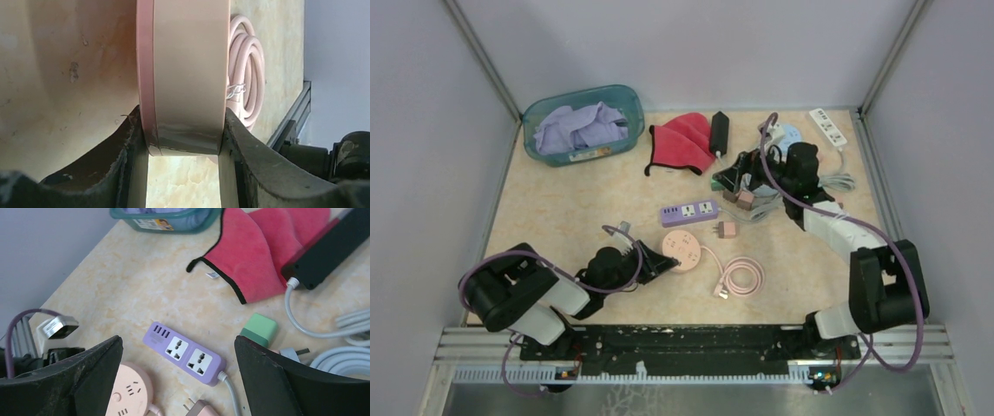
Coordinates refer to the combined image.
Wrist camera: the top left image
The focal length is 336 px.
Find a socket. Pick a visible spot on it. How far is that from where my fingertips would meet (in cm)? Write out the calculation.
Where the fingertips would meet: at (183, 114), depth: about 14.9 cm
Socket: at (191, 15), depth: about 9.9 cm
Ahead = object depth - fingertip depth = 9.9 - 14.9 = -5.0 cm
Right of the fingertips: about 0.2 cm
Down from the fingertips: about -3.5 cm
Distance = sqrt(ahead^2 + right^2 + down^2) = sqrt((-5.0)^2 + 0.2^2 + (-3.5)^2) = 6.1 cm
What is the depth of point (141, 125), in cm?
11.8
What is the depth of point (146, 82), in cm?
10.3
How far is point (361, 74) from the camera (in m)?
0.699
